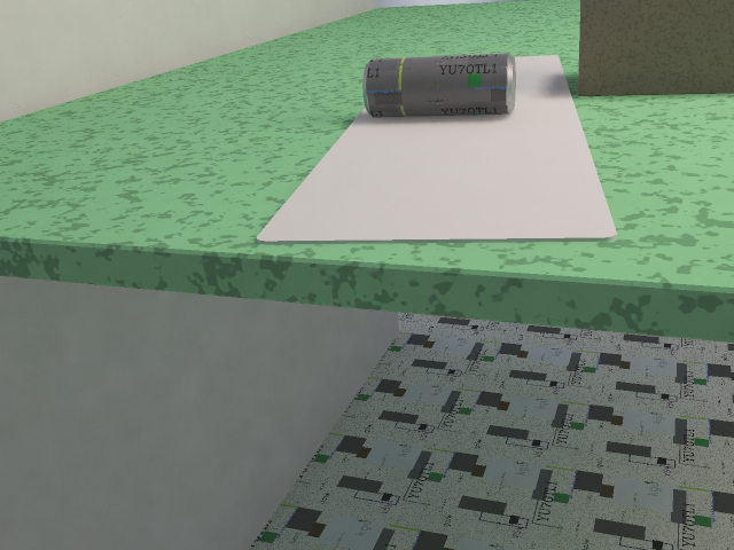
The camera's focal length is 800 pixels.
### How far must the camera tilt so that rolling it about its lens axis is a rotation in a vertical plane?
roughly 23 deg

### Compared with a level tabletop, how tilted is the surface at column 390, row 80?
roughly 66 deg

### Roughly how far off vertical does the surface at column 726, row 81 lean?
roughly 0 deg

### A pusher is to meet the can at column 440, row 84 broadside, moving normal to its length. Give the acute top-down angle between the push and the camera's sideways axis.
roughly 75 deg

